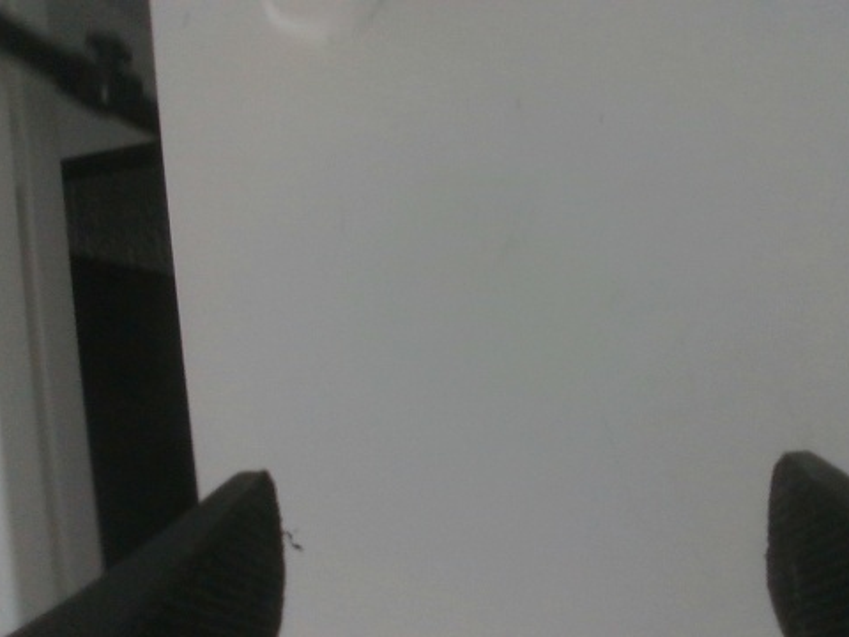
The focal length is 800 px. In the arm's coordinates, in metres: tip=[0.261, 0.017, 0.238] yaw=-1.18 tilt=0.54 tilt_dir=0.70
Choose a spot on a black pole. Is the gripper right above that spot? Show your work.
Black pole: pixel (99, 80)
Spot straight below the gripper: (621, 450)
Gap right in the image ≈ -0.275 m
Gap up in the image ≈ 0.210 m
Image right, in the arm's axes = (cos(yaw), sin(yaw)) = (cos(-1.18), sin(-1.18)) = (0.381, -0.925)
Image up, in the arm's axes = (-sin(yaw), cos(yaw)) = (0.925, 0.381)
Move = gap right × image right + gap up × image up = -0.275 × (0.381, -0.925) + 0.210 × (0.925, 0.381) = (0.089, 0.334) m
Target = tip + move = (0.261, 0.017) + (0.089, 0.334) = (0.350, 0.351) m
Length of the move = √(0.089² + 0.334²) = 0.346 m
Lined up (within 0.02 m)? 0.346 ≥ 0.02, so no
